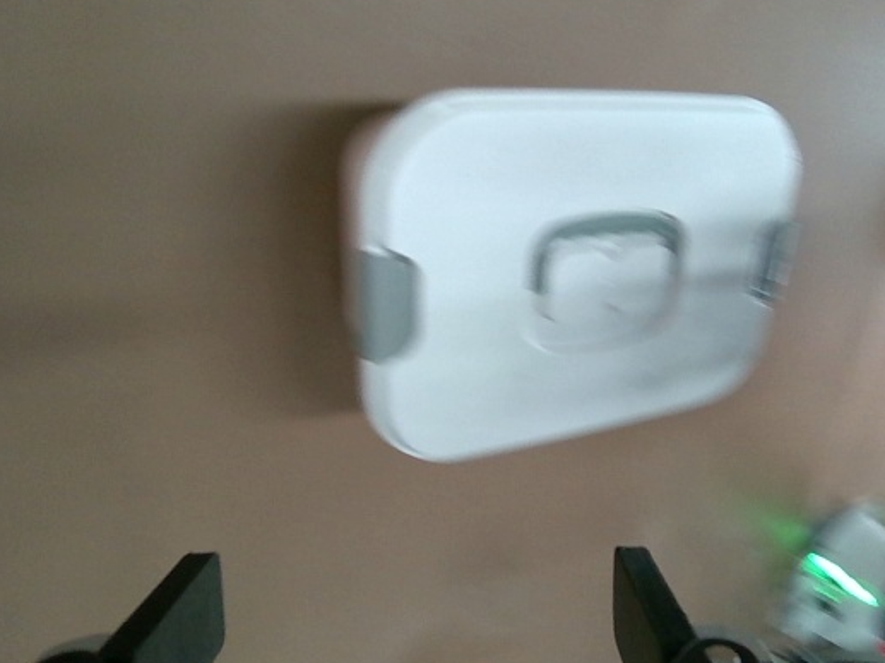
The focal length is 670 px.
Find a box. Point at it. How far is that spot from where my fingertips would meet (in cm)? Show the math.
Where the fingertips would meet: pixel (422, 561), depth ≈ 16.4 cm
Box: pixel (572, 261), depth ≈ 43.4 cm
Ahead = object depth - fingertip depth = 43.4 - 16.4 = 27.0 cm
Right of the fingertips ≈ 8.1 cm
Down from the fingertips ≈ -9.5 cm
Distance = sqrt(ahead^2 + right^2 + down^2) = sqrt(27.0^2 + 8.1^2 + (-9.5)^2) = 29.7 cm
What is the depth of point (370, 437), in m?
0.596
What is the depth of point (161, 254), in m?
0.470
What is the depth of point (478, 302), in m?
0.413
